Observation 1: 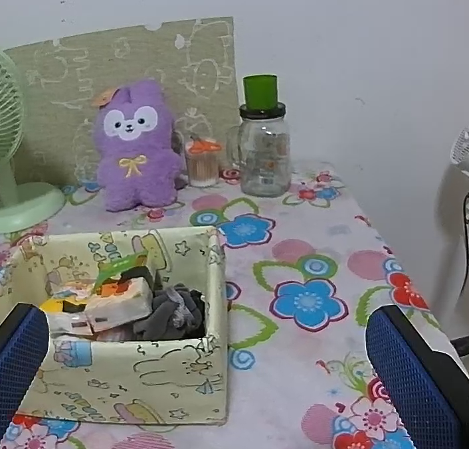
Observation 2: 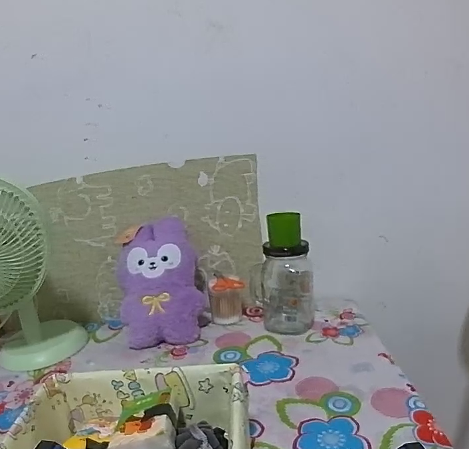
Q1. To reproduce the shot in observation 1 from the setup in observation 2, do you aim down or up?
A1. Down

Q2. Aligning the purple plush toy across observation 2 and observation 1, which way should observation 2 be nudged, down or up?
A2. Up

